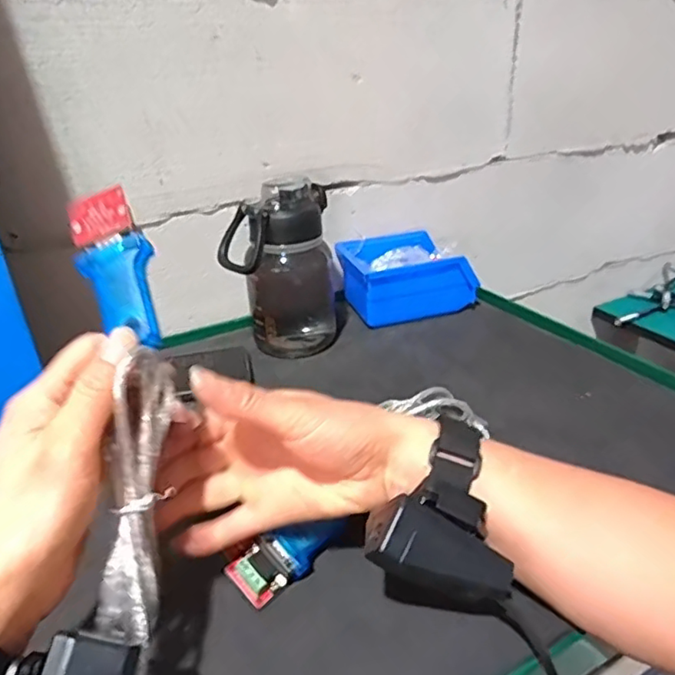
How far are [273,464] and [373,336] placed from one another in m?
0.329

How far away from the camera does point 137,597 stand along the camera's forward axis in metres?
0.263

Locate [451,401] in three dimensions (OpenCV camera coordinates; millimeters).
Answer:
(83, 47, 437)

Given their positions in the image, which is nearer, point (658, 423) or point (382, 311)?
point (658, 423)

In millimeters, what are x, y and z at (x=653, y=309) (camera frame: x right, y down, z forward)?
(512, -46, 967)

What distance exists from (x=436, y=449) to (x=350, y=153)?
1.485 ft

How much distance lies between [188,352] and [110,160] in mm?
202

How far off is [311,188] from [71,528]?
0.426 m

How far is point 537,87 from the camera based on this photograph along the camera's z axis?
4.266ft

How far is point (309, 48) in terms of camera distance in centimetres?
62.1

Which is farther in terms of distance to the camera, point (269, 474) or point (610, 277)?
point (610, 277)

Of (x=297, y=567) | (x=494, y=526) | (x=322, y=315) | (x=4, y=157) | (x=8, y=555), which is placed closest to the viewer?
(x=8, y=555)

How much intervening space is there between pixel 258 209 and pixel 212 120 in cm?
10.9

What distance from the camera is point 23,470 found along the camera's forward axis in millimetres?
239

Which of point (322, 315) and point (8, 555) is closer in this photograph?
point (8, 555)

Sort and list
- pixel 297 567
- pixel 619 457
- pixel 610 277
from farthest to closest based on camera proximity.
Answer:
pixel 610 277
pixel 619 457
pixel 297 567

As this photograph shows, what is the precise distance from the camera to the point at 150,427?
0.283 meters

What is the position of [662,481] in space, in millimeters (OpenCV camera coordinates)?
(247, 110, 454)

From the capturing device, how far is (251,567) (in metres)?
0.347

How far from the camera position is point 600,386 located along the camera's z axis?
539mm

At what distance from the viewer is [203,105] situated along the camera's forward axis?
1.928 feet

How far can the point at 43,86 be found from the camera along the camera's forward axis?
0.518m

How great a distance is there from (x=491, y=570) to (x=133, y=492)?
17.5 centimetres
